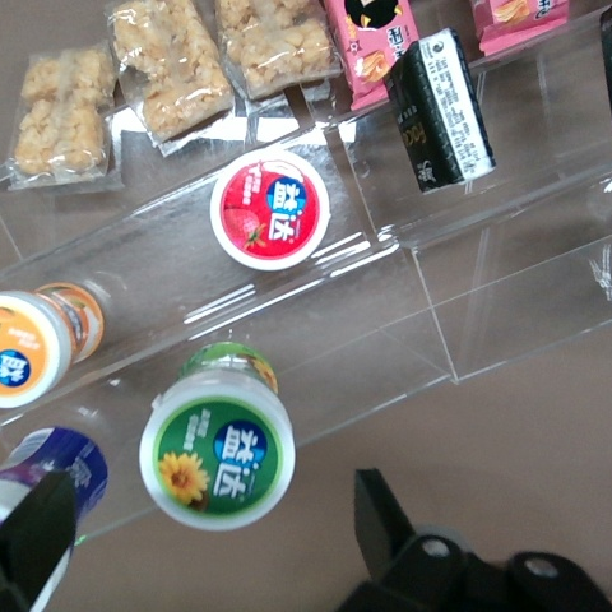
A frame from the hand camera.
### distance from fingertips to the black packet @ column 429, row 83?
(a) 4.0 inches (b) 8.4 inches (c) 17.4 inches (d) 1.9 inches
(b)

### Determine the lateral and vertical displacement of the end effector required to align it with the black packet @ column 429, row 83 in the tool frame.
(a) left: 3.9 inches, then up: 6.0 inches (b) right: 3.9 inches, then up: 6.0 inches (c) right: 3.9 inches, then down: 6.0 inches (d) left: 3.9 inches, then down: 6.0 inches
(b)

